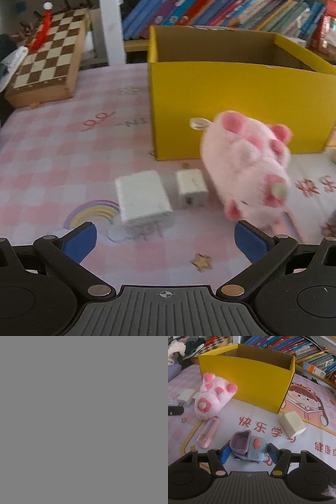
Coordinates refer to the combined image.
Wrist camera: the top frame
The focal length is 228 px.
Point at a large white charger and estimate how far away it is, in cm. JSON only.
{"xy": [142, 199], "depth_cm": 19.9}
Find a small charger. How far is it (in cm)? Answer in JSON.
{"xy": [192, 192], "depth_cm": 20.5}
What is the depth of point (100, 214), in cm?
21.7
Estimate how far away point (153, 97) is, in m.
0.207
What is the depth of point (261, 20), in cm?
51.5
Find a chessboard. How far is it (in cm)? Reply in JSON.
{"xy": [50, 58], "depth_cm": 38.1}
